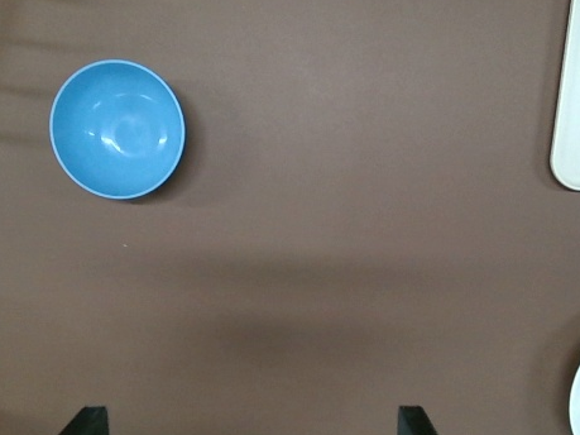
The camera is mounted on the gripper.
[request] Is the horizontal gap from the blue bowl @ (118, 130) to the right edge bigger than half the image width?
[reply] Yes.
[request] Would a gripper starting at the right edge of the image have less or more risk of hitting the blue bowl @ (118, 130) than one at the left edge?
[reply] Less.
